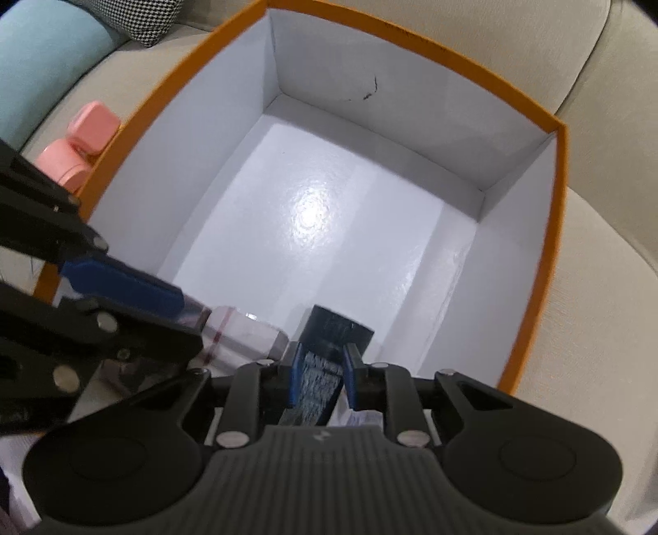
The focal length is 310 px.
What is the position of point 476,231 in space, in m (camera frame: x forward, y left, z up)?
(0.203, -0.105, 0.036)

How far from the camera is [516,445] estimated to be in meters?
0.05

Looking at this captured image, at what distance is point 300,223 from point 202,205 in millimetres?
71

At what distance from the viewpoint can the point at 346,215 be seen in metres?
0.20

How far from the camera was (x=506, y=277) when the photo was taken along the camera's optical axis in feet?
0.46

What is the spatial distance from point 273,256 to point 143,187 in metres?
0.09

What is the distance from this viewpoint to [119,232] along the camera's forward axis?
13.9cm

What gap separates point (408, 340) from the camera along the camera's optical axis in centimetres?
18.7

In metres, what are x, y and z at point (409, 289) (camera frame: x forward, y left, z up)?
(0.193, -0.050, -0.006)

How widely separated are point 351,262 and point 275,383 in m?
0.12

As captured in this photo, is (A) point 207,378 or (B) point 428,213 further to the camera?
(B) point 428,213

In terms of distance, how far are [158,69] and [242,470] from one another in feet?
1.22

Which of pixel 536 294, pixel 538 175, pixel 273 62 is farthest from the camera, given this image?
pixel 273 62

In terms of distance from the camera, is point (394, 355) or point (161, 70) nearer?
point (394, 355)

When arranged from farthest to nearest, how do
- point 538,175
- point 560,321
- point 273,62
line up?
point 560,321 > point 273,62 > point 538,175

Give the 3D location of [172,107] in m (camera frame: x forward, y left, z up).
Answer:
(0.127, 0.084, 0.091)

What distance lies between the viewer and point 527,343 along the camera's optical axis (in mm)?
103

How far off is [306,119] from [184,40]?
0.775 feet

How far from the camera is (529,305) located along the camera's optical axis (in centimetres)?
11.3

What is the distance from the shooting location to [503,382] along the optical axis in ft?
0.35

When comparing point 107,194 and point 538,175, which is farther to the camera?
point 538,175

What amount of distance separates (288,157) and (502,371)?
0.610 feet

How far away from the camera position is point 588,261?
22.6 cm
